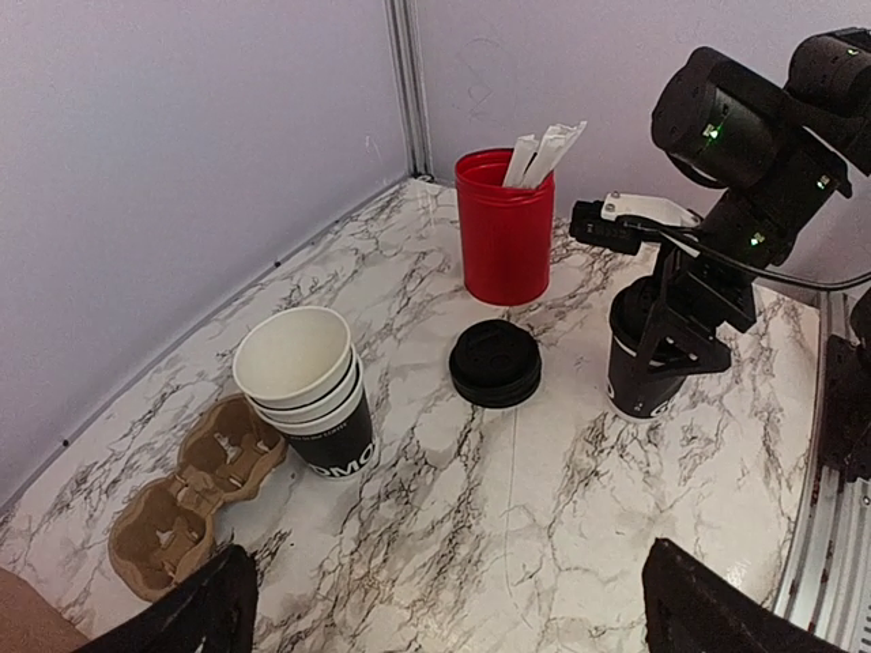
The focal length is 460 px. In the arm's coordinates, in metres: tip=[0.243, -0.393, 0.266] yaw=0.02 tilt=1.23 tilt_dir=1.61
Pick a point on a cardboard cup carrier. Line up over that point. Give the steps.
Cardboard cup carrier: at (198, 497)
Where the gripper would land: below the picture
Error right in the picture: about -0.231 m
Error up in the picture: about 0.118 m
Picture right, in the arm's axes = (cos(yaw), sin(yaw)) = (cos(0.02), sin(0.02)) = (1.000, 0.020)
Picture up, in the arm's axes = (-sin(yaw), cos(yaw)) = (-0.020, 1.000)
Move = error right * picture right + error up * picture up = -0.231 * (1.000, 0.020) + 0.118 * (-0.020, 1.000) = (-0.233, 0.113) m
New position = tip + move = (0.243, -0.393) + (-0.233, 0.113) = (0.010, -0.280) m
Length of the move = sqrt((-0.233)^2 + 0.113^2) = 0.259 m
Lined up before the move (within 0.02 m)? 0.259 >= 0.02, so no
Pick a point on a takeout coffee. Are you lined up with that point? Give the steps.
Takeout coffee: at (645, 392)
Where the gripper would land: below the picture
Error right in the picture: about 0.152 m
Error up in the picture: about 0.190 m
Picture right, in the arm's axes = (cos(yaw), sin(yaw)) = (cos(0.02), sin(0.02)) = (1.000, 0.020)
Picture up, in the arm's axes = (-sin(yaw), cos(yaw)) = (-0.020, 1.000)
Move = error right * picture right + error up * picture up = 0.152 * (1.000, 0.020) + 0.190 * (-0.020, 1.000) = (0.148, 0.193) m
New position = tip + move = (0.243, -0.393) + (0.148, 0.193) = (0.391, -0.200) m
Length of the move = sqrt(0.148^2 + 0.193^2) = 0.243 m
Lined up (within 0.02 m)? 0.243 >= 0.02, so no
